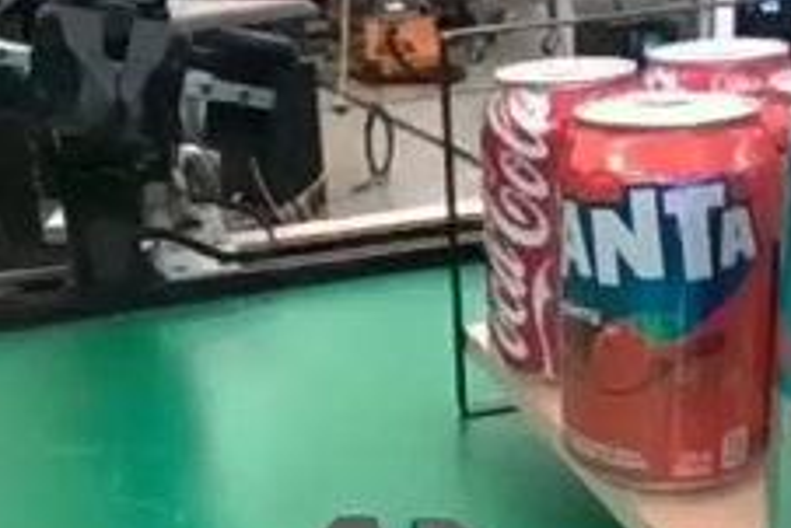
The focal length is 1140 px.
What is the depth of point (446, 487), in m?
0.48
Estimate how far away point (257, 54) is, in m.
0.58
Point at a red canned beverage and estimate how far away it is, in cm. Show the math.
Pixel: (670, 173)
Edges: (670, 96), (670, 487)
Size in the image = 487 - 96 = 391 px
Actual size ≈ 12.4 cm
Depth = focal length · actual size / size in the image = 1140 · 12.4 / 391 = 36.2 cm
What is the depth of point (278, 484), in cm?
50.1
